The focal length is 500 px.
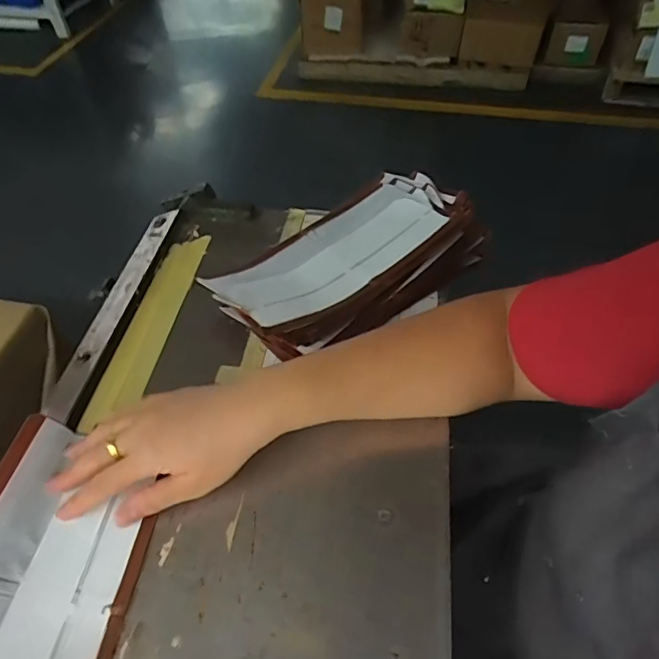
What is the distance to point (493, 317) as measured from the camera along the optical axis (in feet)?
1.205

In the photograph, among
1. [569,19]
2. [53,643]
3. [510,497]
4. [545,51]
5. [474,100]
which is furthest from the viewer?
[474,100]

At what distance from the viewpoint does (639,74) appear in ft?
5.448

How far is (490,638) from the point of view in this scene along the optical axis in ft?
1.303

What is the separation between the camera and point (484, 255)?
49.8 cm

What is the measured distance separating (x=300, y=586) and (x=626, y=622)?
18.5cm

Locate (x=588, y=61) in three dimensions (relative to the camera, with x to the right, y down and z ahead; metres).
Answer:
(0.882, -0.913, 1.710)

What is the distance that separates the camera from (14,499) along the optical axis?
1.107 ft

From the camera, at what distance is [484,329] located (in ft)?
1.196

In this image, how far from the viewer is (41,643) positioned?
0.294 meters

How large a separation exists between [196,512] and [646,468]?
0.268 m

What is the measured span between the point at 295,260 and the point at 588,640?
1.132 ft

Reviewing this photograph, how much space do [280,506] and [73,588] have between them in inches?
5.34

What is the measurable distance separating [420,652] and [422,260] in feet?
0.969

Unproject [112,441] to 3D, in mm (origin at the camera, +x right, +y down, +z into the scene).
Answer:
(-147, 75, 339)

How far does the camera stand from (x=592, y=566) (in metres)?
0.229

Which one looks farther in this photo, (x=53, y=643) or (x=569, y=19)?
(x=569, y=19)

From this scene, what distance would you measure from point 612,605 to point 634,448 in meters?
0.071

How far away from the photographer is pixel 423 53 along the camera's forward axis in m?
2.228

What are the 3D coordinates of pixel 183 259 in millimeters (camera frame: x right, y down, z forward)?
(-147, -70, 506)

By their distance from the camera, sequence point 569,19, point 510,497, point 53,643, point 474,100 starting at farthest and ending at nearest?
point 474,100, point 569,19, point 510,497, point 53,643

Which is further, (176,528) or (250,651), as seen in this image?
(176,528)
